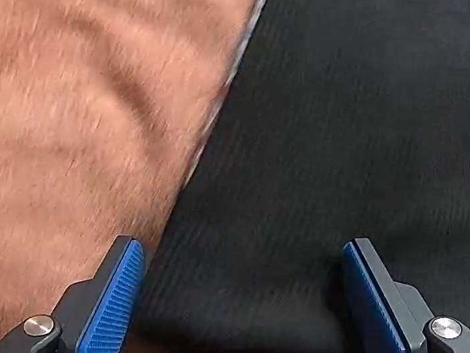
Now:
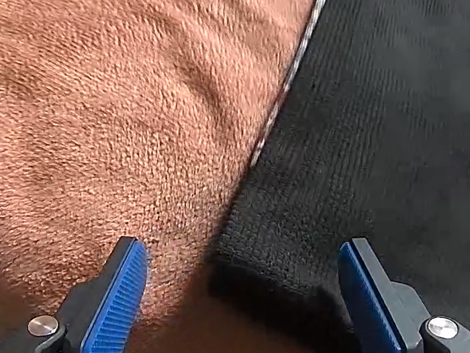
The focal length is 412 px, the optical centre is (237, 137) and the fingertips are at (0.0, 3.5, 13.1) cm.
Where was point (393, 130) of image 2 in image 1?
[374, 103]
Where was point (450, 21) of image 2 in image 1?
out of view
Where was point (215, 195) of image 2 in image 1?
[147, 222]
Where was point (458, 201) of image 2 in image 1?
[463, 177]
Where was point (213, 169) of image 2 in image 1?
[144, 191]
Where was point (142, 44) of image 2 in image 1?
[62, 57]
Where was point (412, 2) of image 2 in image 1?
out of view
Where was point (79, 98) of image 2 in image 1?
out of view
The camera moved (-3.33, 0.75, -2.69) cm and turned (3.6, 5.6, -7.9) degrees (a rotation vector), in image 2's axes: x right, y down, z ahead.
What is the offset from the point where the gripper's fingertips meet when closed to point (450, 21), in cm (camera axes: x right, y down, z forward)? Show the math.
In image 1: out of view, so can't triangulate
Depth ≈ 21.8 cm
Right of the camera ≈ 12.9 cm
Down from the camera ≈ -7.0 cm
Offset = (right, down, depth) − fingertips = (12.9, -7.0, 21.8) − (0.0, 3.5, 13.1) = (12.9, -10.5, 8.7) cm
Between the fingers? no
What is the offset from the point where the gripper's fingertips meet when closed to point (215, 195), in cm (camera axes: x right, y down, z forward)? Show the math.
In image 1: (147, 222)
Lens distortion: small
With the camera's turn undone = (147, 222) rotated by (-3.6, -5.6, 7.9) degrees = (89, 235)
Shift in x = 89 − 215 = -126 px
Pixels from centre = 89 − 237 = -148 px
Depth = (focal length × move right − pixels from centre × move ahead) / shift = (412 × (-3.33) − (-148) × (-2.69)) / (-126) = (-1371.96 − 398.12) / (-126) = -1770.08 / (-126) = 14.0 cm
Right of the camera = (x − centre x) × depth / focal length = (215 − 237) × 14.0 / 412 = -0.7 cm
Down from the camera = (y − centre y) × depth / focal length = (195 − 137) × 14.0 / 412 = 2.0 cm
Offset = (right, down, depth) − fingertips = (-0.7, 2.0, 14.0) − (0.0, 3.5, 13.1) = (-0.7, -1.5, 0.9) cm
Between the fingers? maybe
